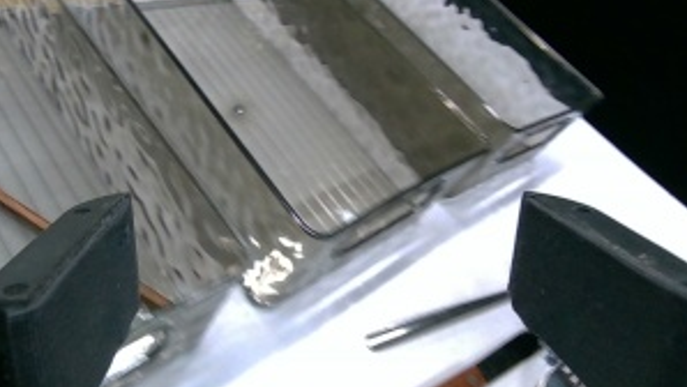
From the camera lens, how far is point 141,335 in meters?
0.16

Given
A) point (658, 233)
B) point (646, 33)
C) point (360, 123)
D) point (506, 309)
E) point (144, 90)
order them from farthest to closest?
point (646, 33) > point (658, 233) > point (360, 123) > point (506, 309) > point (144, 90)

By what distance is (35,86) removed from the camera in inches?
10.90

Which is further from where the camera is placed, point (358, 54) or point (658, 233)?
point (658, 233)

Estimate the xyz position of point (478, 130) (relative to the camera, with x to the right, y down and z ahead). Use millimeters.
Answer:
(79, -38, 310)

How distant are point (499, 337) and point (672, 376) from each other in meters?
0.26

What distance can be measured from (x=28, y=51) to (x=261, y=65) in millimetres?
165

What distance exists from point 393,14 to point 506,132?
4.50 inches

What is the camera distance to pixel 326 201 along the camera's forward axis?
0.33m

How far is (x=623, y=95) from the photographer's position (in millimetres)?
757

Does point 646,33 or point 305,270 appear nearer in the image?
point 305,270

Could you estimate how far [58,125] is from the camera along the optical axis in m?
0.27

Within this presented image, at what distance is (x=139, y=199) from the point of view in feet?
0.77

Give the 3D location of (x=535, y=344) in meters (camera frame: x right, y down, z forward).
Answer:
(0.118, 0.094, 0.328)

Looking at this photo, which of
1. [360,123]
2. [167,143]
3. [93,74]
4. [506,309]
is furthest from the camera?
[360,123]

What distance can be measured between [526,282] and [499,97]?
1.322ft

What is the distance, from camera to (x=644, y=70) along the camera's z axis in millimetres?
730

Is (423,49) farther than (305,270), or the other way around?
(423,49)

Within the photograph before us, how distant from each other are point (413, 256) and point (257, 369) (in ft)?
0.44

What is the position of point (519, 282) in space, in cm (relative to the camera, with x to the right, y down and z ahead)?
(3.4, 1.7, 10.2)

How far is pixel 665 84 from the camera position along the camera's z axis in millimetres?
718

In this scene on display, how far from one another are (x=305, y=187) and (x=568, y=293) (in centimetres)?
24.6

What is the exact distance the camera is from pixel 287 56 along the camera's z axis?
40.1 cm
